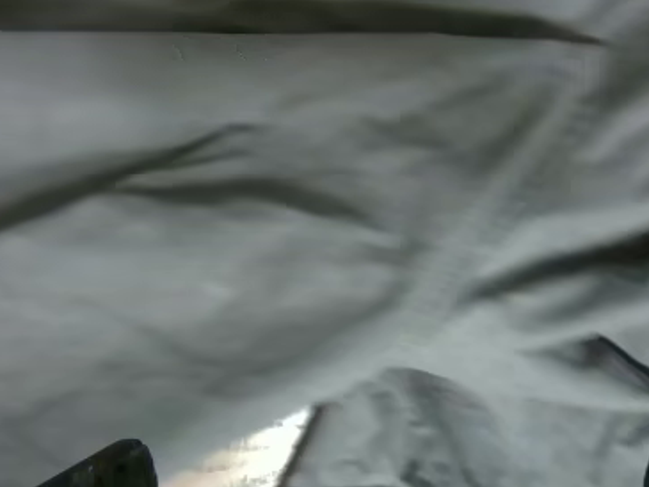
camera-to-pixel (575, 311) distance = 10 in.
range pixel (619, 285) to pixel (57, 457) = 10 in.
straight-line distance pixel (251, 395) to pixel (575, 311) = 6 in.
range to pixel (57, 457) = 10 in.
